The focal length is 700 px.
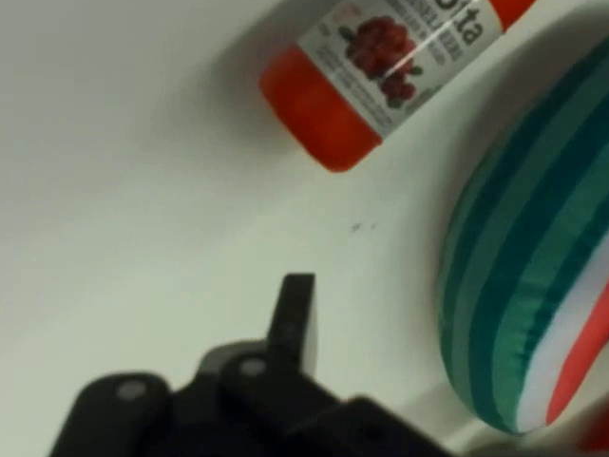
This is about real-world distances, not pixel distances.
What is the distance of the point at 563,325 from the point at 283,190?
83mm

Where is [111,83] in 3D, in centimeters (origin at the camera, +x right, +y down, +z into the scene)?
(-4.7, -3.6, 17.6)

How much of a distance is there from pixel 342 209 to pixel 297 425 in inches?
4.39

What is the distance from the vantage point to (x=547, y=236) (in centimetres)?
16.9

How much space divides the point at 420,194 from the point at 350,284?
3.6 centimetres

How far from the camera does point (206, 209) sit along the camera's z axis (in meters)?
0.195

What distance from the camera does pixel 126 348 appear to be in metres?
0.211

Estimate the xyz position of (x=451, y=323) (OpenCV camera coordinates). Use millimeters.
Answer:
(42, 27, 197)

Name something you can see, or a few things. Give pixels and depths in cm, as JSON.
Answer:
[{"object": "plushie", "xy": [562, 227], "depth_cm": 16.7}, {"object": "red bottle", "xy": [410, 28], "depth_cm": 15.0}]

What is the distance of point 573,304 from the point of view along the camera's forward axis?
17.2cm

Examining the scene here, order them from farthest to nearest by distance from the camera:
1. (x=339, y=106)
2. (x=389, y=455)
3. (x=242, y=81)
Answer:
(x=242, y=81) → (x=339, y=106) → (x=389, y=455)

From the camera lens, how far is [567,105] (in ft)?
0.564

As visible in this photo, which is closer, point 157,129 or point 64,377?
point 157,129

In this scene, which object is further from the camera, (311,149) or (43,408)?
(43,408)

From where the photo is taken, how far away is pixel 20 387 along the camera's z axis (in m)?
0.211

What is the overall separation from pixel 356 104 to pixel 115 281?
0.293 feet

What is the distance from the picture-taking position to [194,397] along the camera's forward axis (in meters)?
0.118

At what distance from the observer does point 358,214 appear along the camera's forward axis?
0.670 feet
